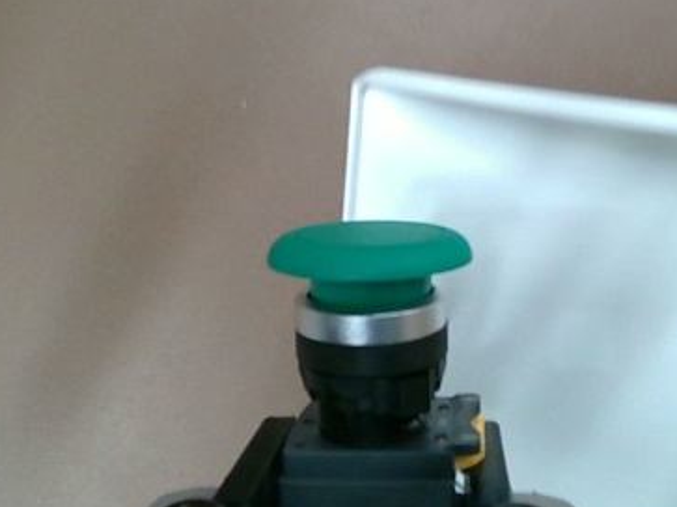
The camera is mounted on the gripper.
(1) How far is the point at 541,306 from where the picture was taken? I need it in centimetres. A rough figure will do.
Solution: 25 cm.
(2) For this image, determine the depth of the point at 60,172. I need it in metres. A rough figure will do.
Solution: 0.34 m.
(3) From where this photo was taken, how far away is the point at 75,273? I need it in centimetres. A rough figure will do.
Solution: 35 cm.
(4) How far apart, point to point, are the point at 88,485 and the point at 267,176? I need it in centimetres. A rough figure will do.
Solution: 19 cm.
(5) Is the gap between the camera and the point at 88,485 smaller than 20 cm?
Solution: No.
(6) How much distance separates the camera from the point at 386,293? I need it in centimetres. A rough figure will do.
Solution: 13 cm.
